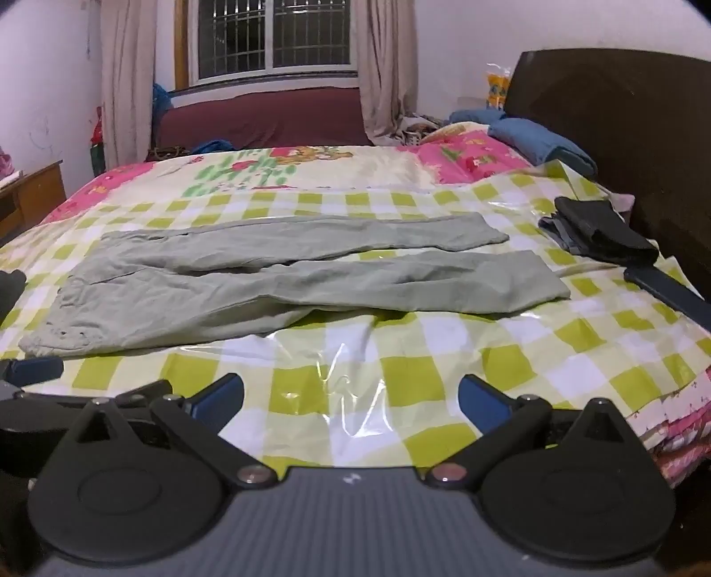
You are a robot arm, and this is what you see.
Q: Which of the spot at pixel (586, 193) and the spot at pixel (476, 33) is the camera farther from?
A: spot at pixel (476, 33)
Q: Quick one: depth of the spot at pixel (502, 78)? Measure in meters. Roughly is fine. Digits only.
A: 1.29
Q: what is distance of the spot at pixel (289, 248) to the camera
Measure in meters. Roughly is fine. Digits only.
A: 0.51
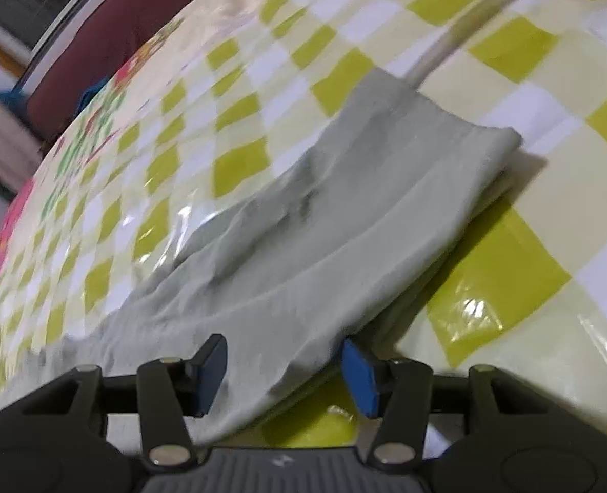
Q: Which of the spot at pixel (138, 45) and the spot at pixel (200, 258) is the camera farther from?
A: spot at pixel (138, 45)
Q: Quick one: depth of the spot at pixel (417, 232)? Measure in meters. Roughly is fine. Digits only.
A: 0.16
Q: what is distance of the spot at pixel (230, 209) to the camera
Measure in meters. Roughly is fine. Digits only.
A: 0.29
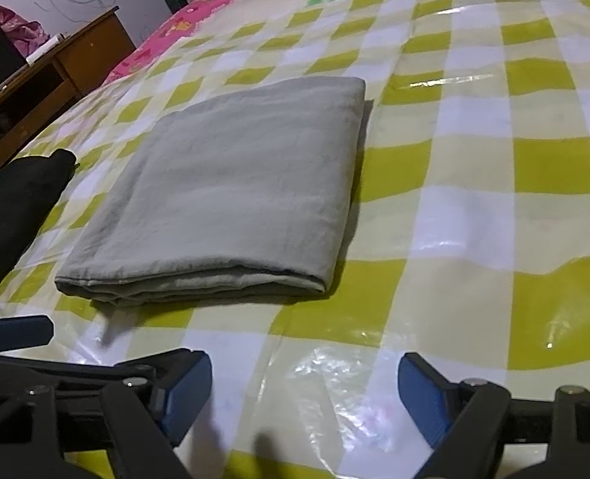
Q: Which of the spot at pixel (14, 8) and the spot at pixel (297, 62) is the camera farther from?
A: spot at pixel (14, 8)
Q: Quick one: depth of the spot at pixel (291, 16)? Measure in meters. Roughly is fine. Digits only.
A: 0.69
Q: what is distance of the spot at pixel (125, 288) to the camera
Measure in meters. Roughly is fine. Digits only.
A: 0.26
